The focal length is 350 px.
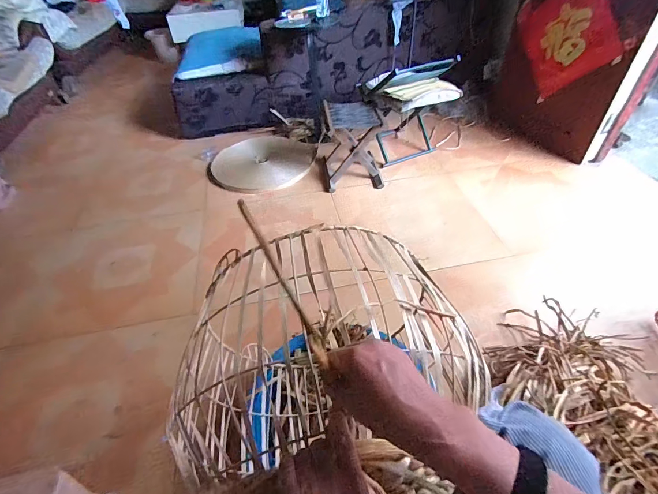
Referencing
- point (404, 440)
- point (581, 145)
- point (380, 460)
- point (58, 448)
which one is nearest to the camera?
point (404, 440)

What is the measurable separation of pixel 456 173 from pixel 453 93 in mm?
428

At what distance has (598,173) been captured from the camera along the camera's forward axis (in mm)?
1574

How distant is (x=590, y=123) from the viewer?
165.2cm

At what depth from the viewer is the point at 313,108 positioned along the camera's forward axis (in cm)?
194.3

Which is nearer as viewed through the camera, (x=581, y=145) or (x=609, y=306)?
(x=609, y=306)

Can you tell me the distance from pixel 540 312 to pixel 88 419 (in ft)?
4.59

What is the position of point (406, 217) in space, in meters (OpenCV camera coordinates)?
(0.345, -0.132, 1.550)

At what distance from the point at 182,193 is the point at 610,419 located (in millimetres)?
1644

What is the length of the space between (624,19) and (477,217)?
3.129 ft

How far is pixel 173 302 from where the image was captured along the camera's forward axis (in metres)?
1.26

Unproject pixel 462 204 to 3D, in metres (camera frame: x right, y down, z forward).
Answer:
(0.588, -0.187, 1.540)

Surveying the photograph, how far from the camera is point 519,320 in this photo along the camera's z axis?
110.4 cm

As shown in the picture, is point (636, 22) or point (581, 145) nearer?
point (636, 22)

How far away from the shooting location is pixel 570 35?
5.134 ft

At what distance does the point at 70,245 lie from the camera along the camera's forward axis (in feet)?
4.83

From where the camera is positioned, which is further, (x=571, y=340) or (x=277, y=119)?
(x=277, y=119)

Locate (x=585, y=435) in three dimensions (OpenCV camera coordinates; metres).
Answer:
(0.528, 0.388, 0.718)

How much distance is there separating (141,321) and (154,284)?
5.86 inches

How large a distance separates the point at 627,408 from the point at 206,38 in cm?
260.5

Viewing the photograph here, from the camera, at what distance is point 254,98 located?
6.462ft

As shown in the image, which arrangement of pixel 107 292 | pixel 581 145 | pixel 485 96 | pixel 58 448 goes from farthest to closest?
pixel 485 96
pixel 581 145
pixel 107 292
pixel 58 448

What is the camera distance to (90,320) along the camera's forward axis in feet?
4.08
